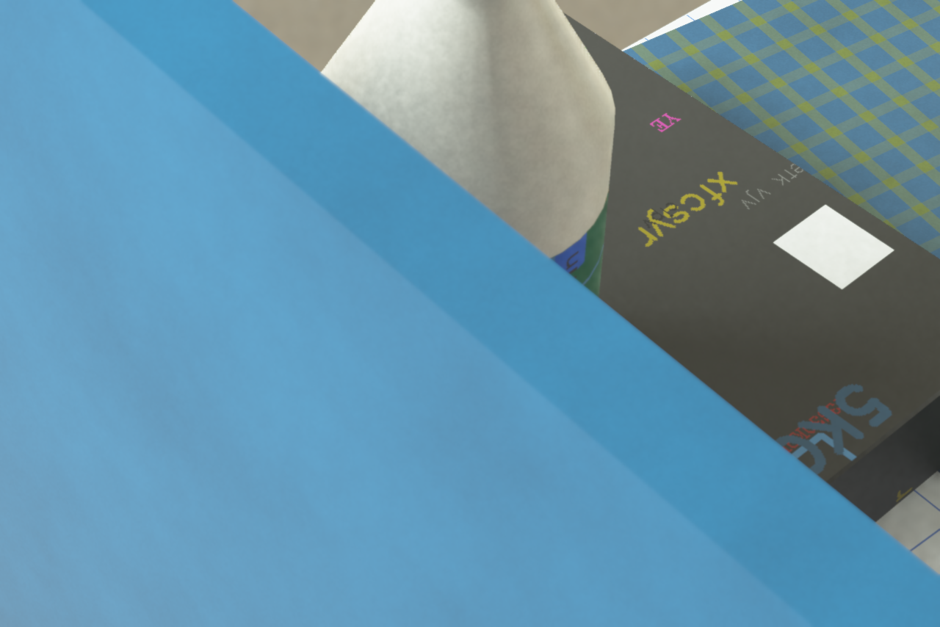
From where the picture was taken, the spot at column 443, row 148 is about 564 millimeters away.
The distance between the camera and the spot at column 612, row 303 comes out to 688 millimeters.
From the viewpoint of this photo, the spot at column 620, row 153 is 729 millimeters away.
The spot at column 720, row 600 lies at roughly 376 millimeters from the camera.
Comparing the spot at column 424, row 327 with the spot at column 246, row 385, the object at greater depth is the spot at column 246, row 385.
